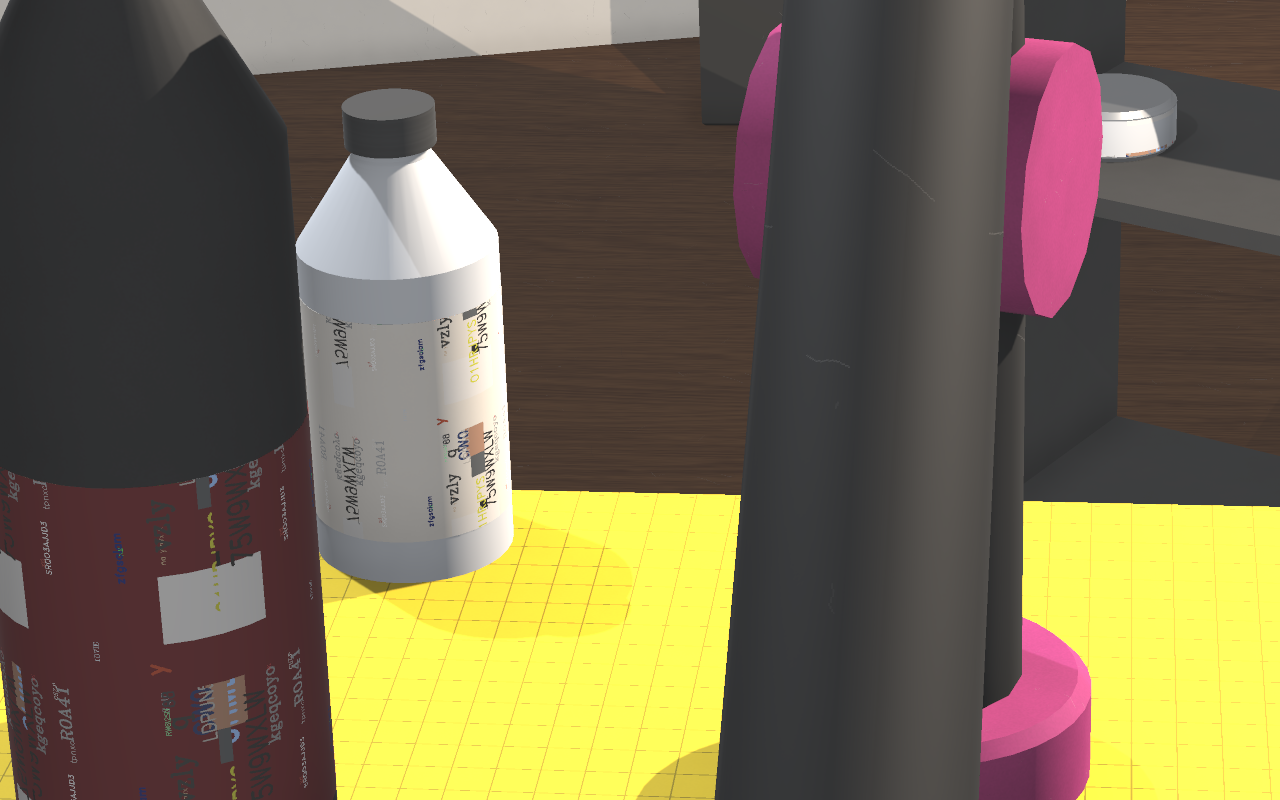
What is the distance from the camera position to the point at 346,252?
1.21 m

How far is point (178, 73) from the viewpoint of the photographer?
3.084ft

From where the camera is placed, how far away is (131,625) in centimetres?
97.9

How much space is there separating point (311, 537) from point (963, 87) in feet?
0.72

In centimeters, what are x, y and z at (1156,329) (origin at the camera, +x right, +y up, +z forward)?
(50.2, 6.9, 367.7)

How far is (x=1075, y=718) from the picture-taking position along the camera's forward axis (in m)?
1.09

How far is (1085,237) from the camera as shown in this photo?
1.06m

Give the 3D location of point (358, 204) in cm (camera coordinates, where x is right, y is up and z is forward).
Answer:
(-9.0, 6.3, 121.3)

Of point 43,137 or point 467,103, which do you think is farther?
point 467,103

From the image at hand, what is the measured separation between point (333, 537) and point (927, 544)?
0.45 m

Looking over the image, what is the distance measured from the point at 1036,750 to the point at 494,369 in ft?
0.83

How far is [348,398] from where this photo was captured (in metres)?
1.23

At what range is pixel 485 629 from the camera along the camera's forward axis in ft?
4.00

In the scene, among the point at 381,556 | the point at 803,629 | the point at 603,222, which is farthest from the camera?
the point at 603,222

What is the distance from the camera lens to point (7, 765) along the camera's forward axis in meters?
1.15

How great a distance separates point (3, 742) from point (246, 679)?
193mm

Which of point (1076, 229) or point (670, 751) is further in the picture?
point (670, 751)
